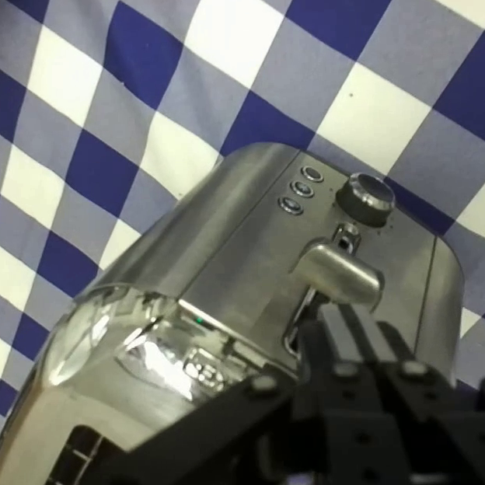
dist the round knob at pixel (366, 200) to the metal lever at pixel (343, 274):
55mm
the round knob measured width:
25mm
